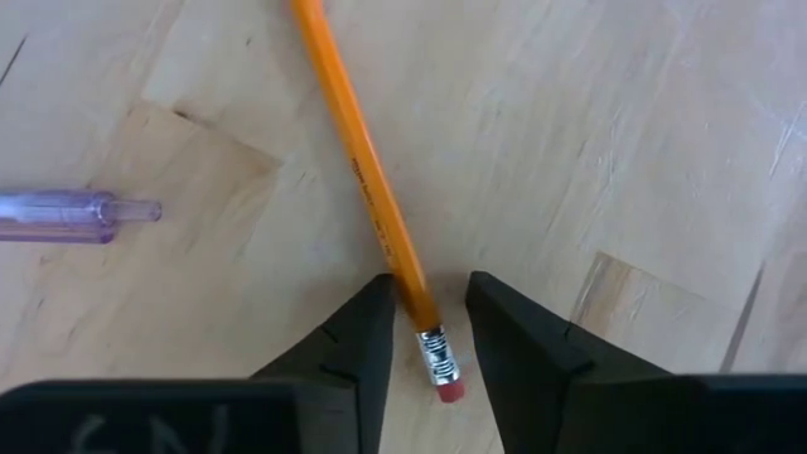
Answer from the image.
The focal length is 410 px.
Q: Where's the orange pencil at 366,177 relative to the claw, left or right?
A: left
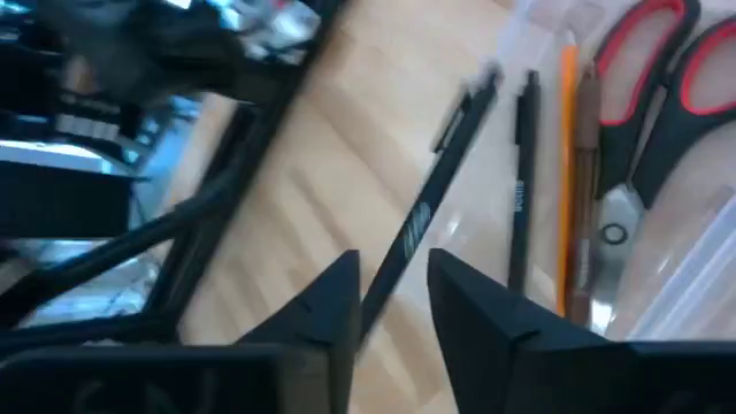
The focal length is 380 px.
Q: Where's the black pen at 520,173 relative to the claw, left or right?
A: right
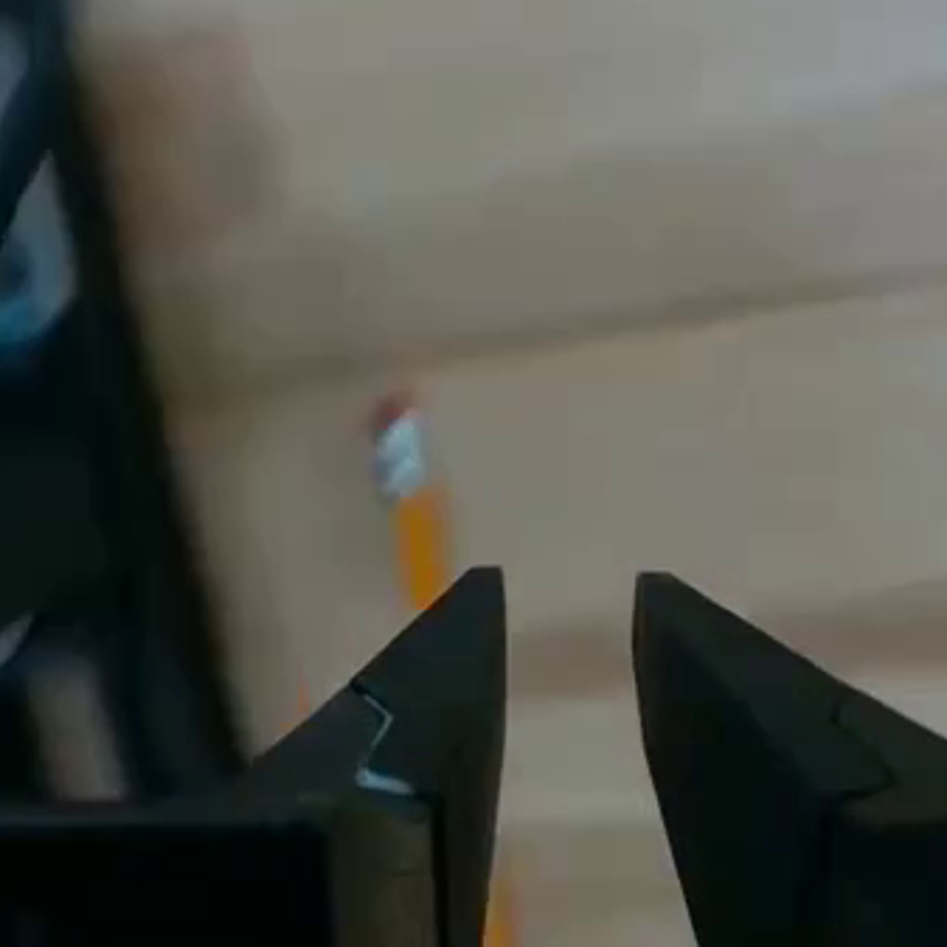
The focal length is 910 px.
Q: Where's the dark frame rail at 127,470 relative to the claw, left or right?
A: left
